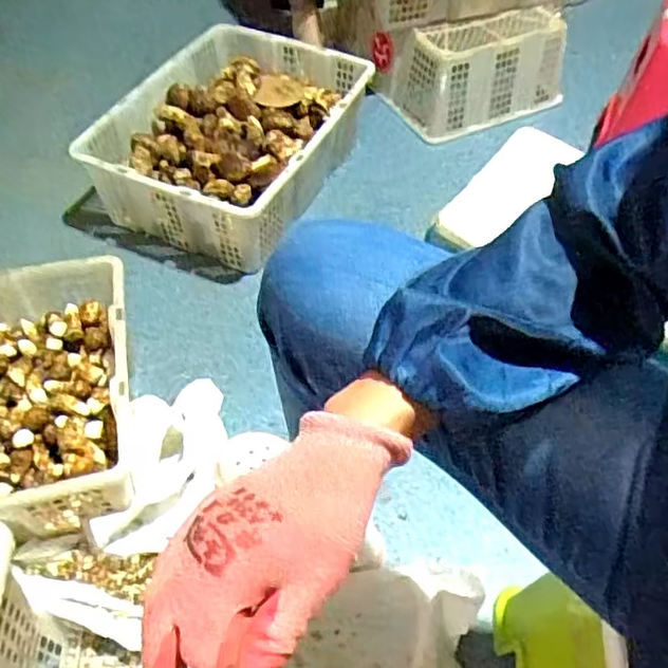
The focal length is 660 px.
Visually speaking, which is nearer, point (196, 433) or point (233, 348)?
point (196, 433)

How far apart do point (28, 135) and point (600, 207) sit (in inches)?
46.34

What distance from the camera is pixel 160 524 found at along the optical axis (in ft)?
2.595

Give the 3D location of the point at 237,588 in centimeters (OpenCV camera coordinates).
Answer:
(-4.1, 10.9, 28.2)

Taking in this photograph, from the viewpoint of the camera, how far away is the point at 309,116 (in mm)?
1190

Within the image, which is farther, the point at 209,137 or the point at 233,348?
the point at 209,137

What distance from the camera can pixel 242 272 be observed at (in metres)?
1.079

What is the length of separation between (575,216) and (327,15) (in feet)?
3.987

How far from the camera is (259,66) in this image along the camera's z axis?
1267 mm

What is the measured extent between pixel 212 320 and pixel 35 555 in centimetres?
41.3

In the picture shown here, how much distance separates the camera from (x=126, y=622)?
0.727 meters

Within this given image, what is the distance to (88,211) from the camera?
1162 mm

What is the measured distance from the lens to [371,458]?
31.8cm

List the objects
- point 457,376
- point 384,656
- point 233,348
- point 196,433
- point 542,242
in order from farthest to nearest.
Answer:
1. point 233,348
2. point 196,433
3. point 384,656
4. point 542,242
5. point 457,376

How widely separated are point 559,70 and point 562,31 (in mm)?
82

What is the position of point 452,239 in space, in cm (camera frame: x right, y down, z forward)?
(13.1, -10.4, 72.4)

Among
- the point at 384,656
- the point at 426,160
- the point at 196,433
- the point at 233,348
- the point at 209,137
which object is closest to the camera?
the point at 384,656

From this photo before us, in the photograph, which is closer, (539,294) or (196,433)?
(539,294)

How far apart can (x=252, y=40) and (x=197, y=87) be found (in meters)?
0.139

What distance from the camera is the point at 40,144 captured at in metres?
1.237

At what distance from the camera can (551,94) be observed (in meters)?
1.355

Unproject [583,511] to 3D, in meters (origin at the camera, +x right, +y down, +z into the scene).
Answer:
(0.154, 0.109, 0.407)

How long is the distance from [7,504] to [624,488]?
1.959ft
